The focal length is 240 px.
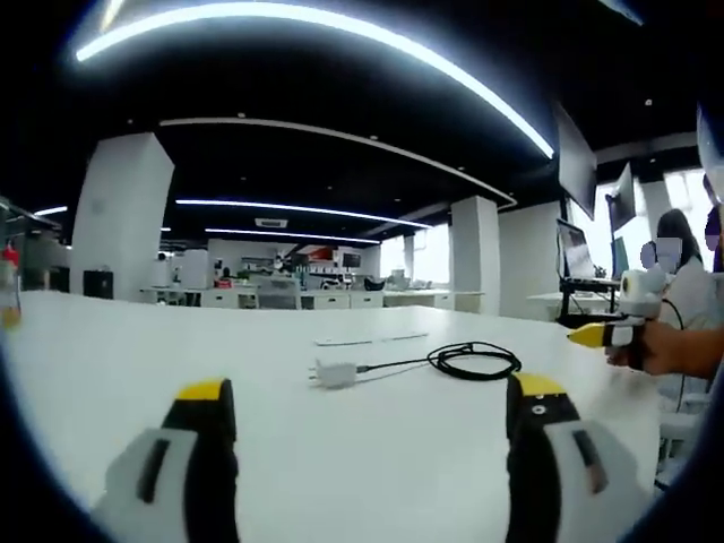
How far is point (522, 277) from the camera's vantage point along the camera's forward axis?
472.6cm

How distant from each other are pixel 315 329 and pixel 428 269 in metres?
5.796

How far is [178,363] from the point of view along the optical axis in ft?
0.910

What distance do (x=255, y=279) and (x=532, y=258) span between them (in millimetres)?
5412

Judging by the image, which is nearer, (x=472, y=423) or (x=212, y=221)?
(x=472, y=423)

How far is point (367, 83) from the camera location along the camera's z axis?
1864 millimetres

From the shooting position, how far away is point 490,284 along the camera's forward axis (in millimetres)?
4340

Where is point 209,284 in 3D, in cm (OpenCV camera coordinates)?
(-168.8, 15.1, 215.3)

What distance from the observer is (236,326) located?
61.4cm

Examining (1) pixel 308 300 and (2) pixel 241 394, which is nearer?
(2) pixel 241 394

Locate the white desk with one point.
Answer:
(136, 351)

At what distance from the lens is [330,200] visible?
5.000 m

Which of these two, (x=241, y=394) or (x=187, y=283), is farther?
(x=187, y=283)

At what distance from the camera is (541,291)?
421.6cm

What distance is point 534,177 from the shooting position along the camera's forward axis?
3.352 metres

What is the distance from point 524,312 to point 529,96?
450.2 centimetres

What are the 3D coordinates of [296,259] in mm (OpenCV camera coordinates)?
(-1796, -276, 5913)

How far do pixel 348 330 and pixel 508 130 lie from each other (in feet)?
10.732
